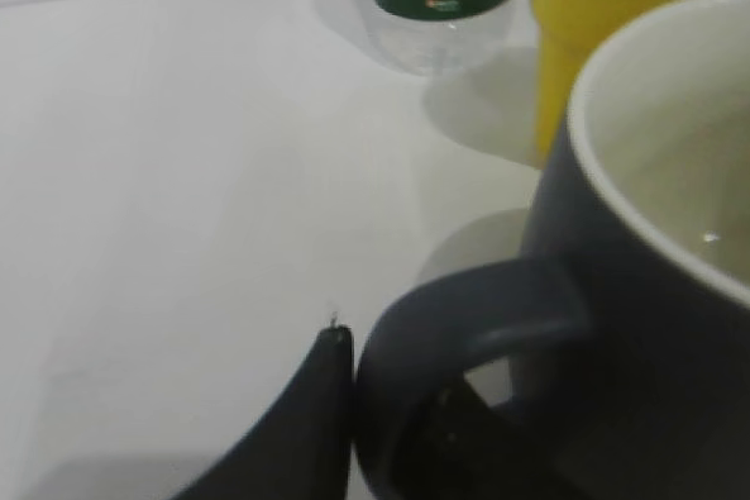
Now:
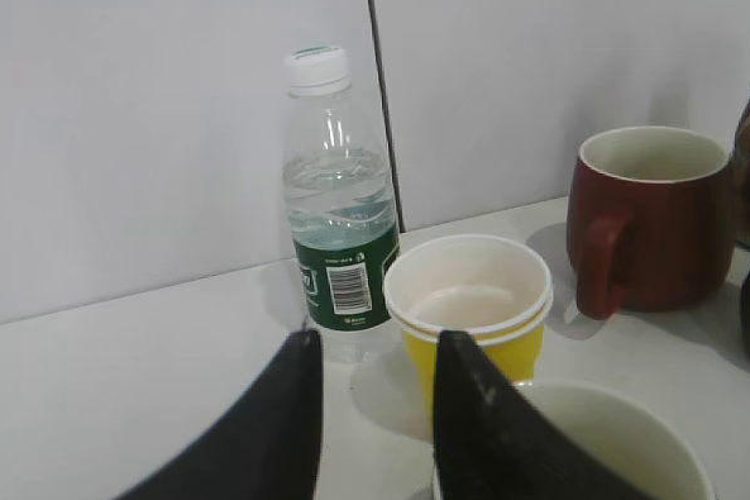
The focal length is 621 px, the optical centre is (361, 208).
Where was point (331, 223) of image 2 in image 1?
out of view
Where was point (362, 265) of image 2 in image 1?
out of view
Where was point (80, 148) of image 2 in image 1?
out of view
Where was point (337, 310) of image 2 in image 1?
out of view
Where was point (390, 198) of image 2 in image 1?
out of view
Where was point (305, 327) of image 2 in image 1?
[364, 34]
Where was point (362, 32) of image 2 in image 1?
out of view
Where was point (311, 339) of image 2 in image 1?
on the gripper
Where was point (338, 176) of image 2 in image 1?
out of view
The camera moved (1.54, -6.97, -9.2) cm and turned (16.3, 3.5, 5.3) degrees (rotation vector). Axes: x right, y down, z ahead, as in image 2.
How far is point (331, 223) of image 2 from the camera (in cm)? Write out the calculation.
Match in image 1: out of view, so can't triangulate
Depth by eye ≈ 31.7 cm
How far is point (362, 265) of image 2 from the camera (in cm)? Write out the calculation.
Match in image 1: out of view, so can't triangulate
Depth by eye ≈ 32.4 cm
